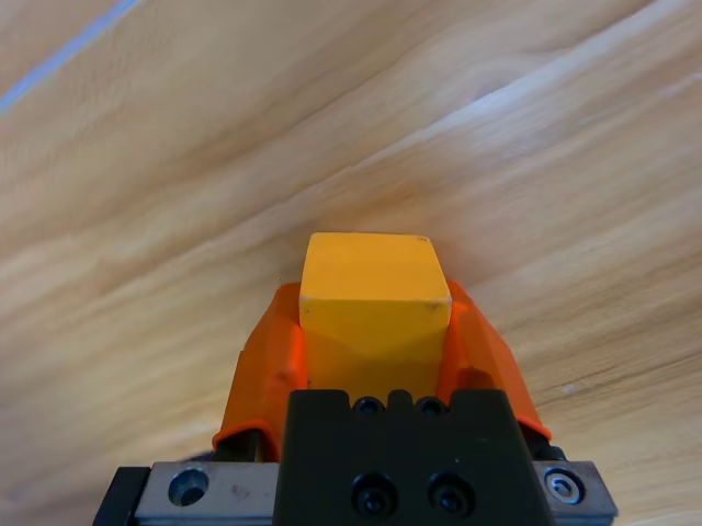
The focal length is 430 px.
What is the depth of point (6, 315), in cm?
16.9
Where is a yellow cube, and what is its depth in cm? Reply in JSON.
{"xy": [374, 293], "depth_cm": 11.3}
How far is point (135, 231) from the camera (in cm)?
14.6
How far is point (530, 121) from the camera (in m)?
0.12
